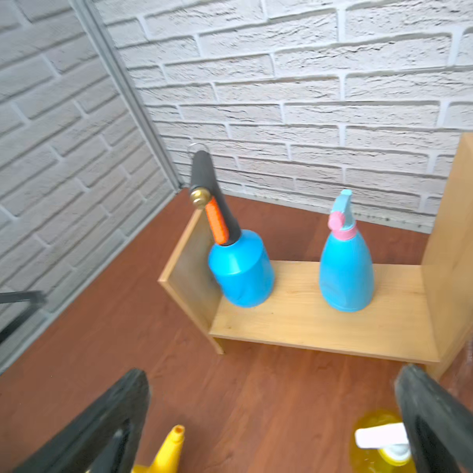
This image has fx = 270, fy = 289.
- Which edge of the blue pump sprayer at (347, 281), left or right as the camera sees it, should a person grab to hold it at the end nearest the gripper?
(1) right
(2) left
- 2
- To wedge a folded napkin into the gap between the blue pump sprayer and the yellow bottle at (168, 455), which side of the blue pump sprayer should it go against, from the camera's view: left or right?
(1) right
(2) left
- 2
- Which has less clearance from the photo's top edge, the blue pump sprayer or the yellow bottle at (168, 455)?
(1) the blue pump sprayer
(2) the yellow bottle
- 1
